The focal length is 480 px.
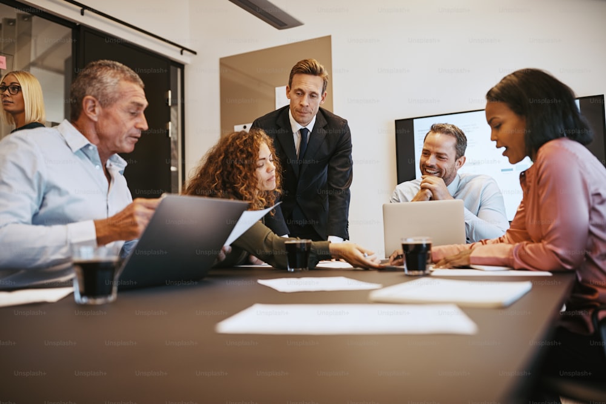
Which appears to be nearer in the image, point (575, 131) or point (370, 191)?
point (575, 131)

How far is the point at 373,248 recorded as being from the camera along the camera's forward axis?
4.04 meters

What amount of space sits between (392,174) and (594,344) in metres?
2.96

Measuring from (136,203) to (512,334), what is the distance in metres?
0.84

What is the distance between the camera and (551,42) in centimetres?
347

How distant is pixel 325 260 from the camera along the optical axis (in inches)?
77.6

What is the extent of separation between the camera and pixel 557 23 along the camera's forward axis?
11.4ft

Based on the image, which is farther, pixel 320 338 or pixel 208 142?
pixel 208 142

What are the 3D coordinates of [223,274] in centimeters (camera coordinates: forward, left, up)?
(152, 25, -23)

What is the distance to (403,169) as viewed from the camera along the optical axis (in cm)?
389

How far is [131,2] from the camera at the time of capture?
4.36m

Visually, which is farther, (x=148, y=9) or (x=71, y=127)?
(x=148, y=9)

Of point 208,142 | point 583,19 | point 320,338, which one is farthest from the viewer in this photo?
point 208,142

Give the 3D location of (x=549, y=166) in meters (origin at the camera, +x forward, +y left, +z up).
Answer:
(1.32, -0.67, 0.10)

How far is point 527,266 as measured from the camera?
1388 millimetres

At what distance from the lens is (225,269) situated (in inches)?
68.6

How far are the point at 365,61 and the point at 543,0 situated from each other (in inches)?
54.2

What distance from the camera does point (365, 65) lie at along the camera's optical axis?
162 inches

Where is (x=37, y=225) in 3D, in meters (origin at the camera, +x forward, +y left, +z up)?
(1.40, 0.77, -0.07)

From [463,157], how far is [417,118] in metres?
1.00

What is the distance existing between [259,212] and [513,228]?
2.94ft

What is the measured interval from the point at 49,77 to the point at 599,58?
401 centimetres

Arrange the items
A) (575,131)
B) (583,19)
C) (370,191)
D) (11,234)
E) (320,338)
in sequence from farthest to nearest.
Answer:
(370,191) → (583,19) → (575,131) → (11,234) → (320,338)
